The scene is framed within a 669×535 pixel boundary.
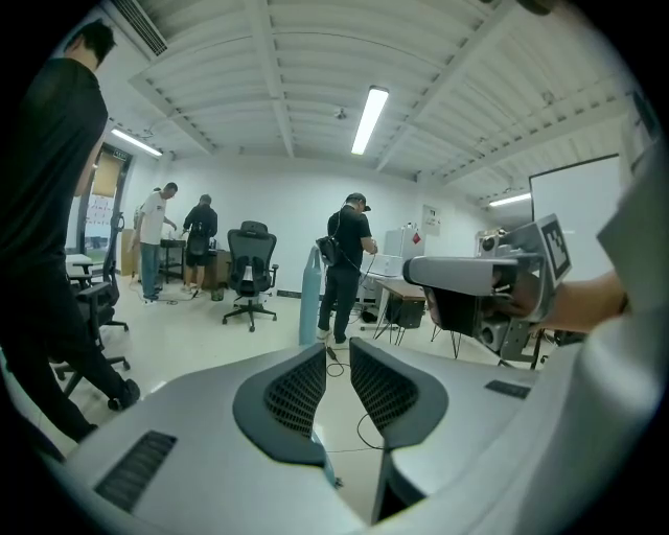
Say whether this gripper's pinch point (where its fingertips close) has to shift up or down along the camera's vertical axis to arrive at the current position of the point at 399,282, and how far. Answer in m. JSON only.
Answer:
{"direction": "down", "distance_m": 0.154}

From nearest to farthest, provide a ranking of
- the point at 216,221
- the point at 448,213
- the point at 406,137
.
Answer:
1. the point at 406,137
2. the point at 216,221
3. the point at 448,213

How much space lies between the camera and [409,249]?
242.7cm

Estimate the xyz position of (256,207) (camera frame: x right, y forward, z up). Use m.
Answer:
(-1.495, 2.652, 1.044)

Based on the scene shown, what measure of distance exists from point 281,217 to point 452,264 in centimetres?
296.3

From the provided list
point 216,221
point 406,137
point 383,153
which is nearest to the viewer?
point 406,137

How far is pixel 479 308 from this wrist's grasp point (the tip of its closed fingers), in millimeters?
141

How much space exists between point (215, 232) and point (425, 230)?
12.562 ft

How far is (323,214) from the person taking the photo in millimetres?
2809

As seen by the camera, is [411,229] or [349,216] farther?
[411,229]

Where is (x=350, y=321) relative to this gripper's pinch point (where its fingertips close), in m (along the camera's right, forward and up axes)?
(0.189, 2.090, -0.789)

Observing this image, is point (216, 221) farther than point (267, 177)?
No

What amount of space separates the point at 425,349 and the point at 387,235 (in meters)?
2.01

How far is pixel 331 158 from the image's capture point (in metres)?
2.74

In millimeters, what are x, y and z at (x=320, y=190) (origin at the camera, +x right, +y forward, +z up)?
(-311, 2763, 1354)

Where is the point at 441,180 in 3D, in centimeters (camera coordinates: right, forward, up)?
(233.5, 290.3, 186.5)

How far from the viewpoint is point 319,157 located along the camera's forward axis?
2.71 metres

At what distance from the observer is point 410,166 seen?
9.021 feet

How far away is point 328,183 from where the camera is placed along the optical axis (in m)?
2.77

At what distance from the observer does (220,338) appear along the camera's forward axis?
4.144ft

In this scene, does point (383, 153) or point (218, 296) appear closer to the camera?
point (218, 296)

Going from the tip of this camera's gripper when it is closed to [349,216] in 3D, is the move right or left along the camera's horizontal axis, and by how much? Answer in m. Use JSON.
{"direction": "right", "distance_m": 0.103}

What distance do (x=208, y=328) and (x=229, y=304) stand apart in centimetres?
74.4

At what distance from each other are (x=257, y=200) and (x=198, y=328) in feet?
7.62

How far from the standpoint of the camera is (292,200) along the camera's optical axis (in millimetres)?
2721

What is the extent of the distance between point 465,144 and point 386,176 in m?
1.57

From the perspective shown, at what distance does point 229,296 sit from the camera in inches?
92.06
